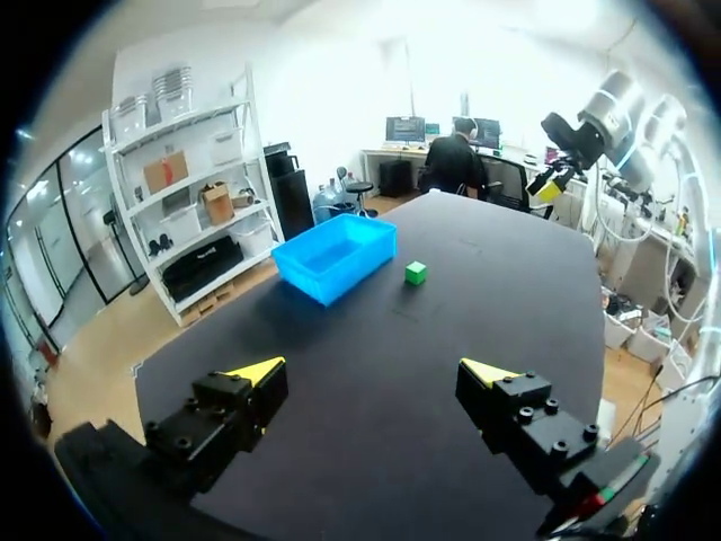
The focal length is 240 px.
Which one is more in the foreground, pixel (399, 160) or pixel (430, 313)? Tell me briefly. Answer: Looks like pixel (430, 313).
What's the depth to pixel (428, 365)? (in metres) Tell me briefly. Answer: I'd estimate 0.300 meters.
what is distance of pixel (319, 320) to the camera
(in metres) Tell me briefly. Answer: I'd estimate 0.389 meters.
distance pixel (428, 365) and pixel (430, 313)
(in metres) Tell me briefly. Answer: Somewhere around 0.103 meters.
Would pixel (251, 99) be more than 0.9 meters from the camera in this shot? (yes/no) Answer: Yes.
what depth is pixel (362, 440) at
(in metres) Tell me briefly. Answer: Somewhere near 0.220 meters.
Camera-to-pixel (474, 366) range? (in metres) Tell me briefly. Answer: Looks like 0.093 meters.
